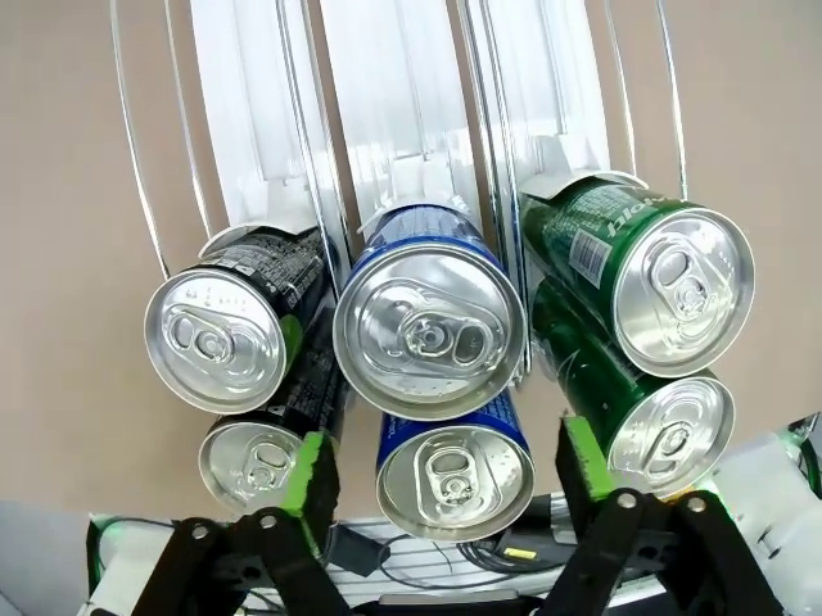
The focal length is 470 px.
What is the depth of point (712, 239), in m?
0.113
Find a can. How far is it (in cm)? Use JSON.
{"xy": [455, 478], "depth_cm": 13.9}
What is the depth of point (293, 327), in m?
0.151
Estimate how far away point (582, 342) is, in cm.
18.4
